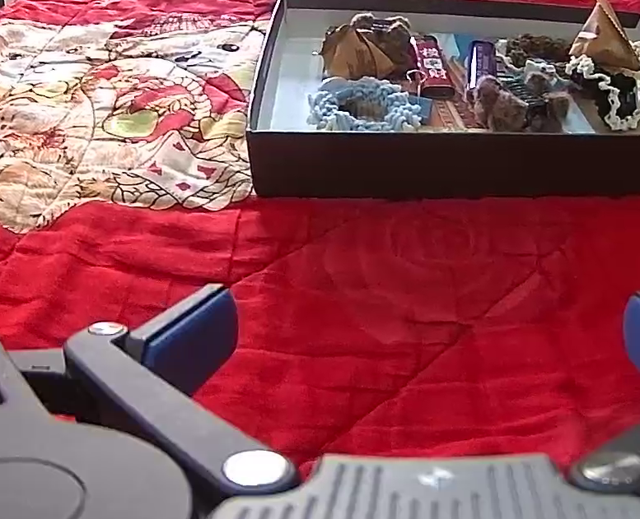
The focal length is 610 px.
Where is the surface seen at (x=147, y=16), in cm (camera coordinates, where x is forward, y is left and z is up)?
(51.2, 16.5, 21.1)

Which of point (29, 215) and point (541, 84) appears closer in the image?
point (29, 215)

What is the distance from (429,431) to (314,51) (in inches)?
12.89

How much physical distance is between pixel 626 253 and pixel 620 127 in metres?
0.119

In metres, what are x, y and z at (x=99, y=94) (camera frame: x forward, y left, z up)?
(0.417, 0.165, 0.112)

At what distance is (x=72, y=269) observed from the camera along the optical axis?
0.285 metres

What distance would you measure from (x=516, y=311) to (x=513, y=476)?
216mm

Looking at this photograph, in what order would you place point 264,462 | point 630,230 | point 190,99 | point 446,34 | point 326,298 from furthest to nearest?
point 446,34 → point 190,99 → point 630,230 → point 326,298 → point 264,462

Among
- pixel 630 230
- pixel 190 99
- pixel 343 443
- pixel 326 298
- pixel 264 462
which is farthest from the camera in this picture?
pixel 190 99

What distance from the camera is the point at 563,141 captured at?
301 millimetres

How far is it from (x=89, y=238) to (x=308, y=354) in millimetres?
132

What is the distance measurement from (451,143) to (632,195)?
0.120m

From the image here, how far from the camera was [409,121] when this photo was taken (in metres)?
0.351

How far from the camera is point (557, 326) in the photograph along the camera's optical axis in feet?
0.845

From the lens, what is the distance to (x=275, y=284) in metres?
0.285

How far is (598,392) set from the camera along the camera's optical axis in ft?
0.753

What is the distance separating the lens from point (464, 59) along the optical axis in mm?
443

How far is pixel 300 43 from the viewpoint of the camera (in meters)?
0.468

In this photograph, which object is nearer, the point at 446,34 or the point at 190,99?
the point at 190,99

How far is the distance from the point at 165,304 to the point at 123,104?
19.2 centimetres

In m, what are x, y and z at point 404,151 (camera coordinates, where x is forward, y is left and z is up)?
(0.306, -0.042, 0.055)

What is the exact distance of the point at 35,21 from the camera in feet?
1.689

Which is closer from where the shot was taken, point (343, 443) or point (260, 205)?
point (343, 443)
